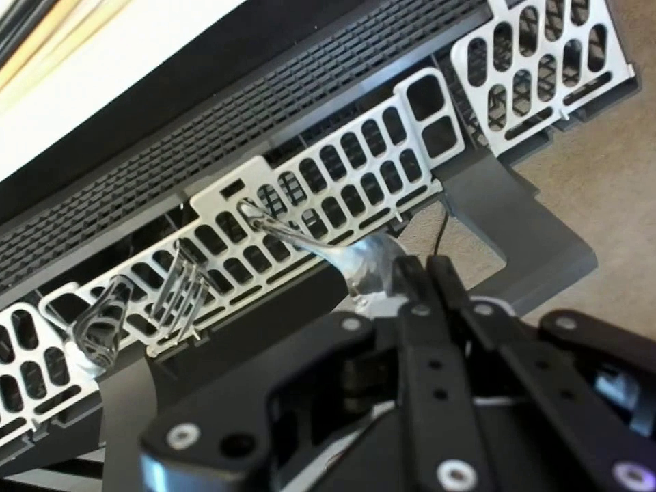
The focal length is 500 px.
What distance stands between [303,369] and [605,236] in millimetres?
1939

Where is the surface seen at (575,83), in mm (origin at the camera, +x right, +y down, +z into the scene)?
(138, -91, 278)

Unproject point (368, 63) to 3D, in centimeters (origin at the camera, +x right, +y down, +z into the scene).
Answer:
(2.3, -10.5, 28.7)

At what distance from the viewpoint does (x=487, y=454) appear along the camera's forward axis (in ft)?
0.241

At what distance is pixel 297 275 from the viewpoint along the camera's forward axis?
29.8 cm

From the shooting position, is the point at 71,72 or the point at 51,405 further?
the point at 71,72

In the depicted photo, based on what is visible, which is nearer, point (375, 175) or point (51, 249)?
point (375, 175)

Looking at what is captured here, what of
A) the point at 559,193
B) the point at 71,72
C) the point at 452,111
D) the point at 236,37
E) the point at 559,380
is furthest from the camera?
the point at 559,193

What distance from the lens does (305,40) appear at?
0.369 meters

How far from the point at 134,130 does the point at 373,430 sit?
345 mm

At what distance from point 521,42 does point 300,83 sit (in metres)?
0.132

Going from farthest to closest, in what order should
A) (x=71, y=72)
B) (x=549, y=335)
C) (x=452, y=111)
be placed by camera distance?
(x=71, y=72), (x=452, y=111), (x=549, y=335)

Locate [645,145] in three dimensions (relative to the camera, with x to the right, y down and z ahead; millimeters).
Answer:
(997, -315, 1559)

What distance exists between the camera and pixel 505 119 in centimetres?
28.1

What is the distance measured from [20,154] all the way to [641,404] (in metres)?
0.363

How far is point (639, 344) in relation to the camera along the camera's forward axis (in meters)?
0.111

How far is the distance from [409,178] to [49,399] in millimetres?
253

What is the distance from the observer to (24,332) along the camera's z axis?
29.6cm

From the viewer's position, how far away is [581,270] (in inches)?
9.12

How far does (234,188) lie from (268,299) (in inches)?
2.75

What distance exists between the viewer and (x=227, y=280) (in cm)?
29.8

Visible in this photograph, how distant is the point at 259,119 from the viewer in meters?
0.311

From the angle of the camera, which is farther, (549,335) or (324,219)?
(324,219)
